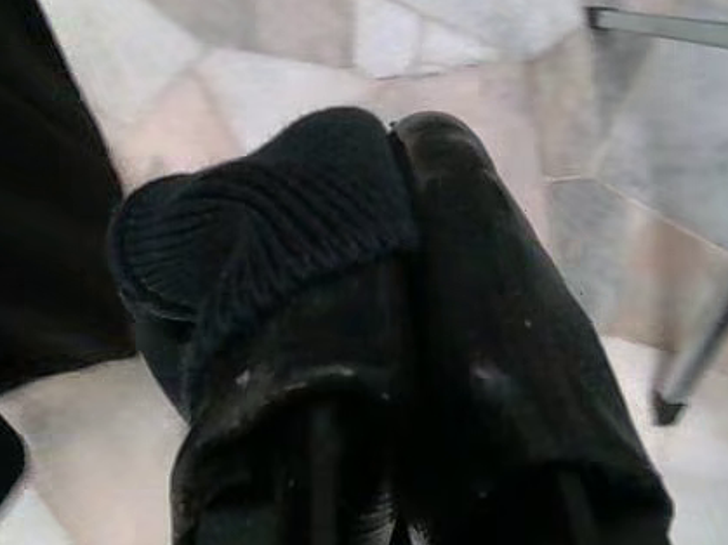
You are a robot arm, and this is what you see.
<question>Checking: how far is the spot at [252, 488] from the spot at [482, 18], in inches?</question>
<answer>32.1in</answer>
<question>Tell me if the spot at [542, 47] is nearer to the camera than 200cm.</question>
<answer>yes</answer>
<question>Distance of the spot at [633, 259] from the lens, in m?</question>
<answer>0.773m</answer>
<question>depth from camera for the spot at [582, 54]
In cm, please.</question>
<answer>81.5cm</answer>
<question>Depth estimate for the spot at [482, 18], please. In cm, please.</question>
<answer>81.3cm</answer>
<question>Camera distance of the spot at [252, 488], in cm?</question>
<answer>8.0cm</answer>
